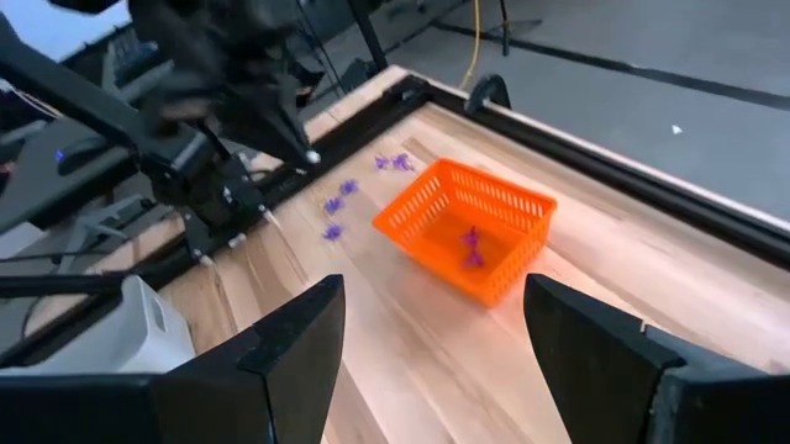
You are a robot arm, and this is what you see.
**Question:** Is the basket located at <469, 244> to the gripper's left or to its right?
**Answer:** right

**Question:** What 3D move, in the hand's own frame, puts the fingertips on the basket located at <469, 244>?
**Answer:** right: 6.0 centimeters, then down: 11.6 centimeters, then forward: 29.1 centimeters

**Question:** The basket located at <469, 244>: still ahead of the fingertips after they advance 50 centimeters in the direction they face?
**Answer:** no

